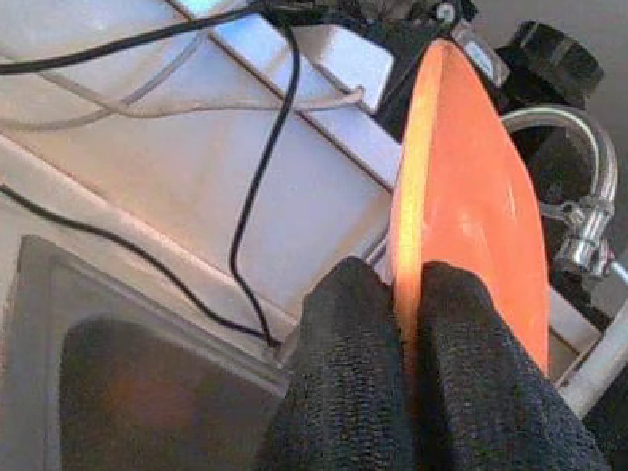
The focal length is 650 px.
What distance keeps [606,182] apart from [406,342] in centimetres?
42.2

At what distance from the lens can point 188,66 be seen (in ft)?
1.712

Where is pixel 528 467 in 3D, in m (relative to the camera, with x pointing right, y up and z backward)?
(0.020, -0.021, -0.058)

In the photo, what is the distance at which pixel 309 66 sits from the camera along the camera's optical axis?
1.783 ft

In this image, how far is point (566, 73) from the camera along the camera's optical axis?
789 mm

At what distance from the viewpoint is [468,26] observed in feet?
2.408

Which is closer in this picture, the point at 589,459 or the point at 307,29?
the point at 589,459

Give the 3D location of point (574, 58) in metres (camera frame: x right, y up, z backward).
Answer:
(0.328, 0.222, -0.799)

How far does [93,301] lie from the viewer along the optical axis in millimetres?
439

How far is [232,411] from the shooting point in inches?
20.95

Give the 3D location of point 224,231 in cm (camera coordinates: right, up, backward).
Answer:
(-8.2, 0.2, -59.9)

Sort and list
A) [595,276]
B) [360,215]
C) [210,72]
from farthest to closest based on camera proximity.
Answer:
[360,215] → [210,72] → [595,276]

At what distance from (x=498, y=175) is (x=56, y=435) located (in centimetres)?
22.0

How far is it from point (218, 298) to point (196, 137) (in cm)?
14.7

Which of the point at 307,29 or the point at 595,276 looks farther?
the point at 307,29

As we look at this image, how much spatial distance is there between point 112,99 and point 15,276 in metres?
0.146

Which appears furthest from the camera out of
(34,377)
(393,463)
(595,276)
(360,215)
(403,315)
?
(360,215)

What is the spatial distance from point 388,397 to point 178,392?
0.469 metres

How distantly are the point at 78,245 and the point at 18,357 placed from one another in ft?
0.668

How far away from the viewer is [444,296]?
8.2 cm

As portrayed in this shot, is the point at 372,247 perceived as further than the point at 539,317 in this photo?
Yes

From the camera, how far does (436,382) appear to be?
2.75 inches

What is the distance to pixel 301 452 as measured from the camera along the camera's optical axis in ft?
0.197
